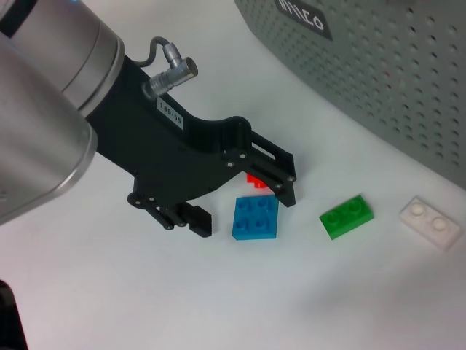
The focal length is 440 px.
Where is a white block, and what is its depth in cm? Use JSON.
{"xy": [418, 215], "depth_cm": 27.2}
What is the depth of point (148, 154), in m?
0.24
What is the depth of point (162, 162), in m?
0.25
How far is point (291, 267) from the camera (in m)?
0.30
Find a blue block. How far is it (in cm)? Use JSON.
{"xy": [256, 213], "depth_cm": 31.8}
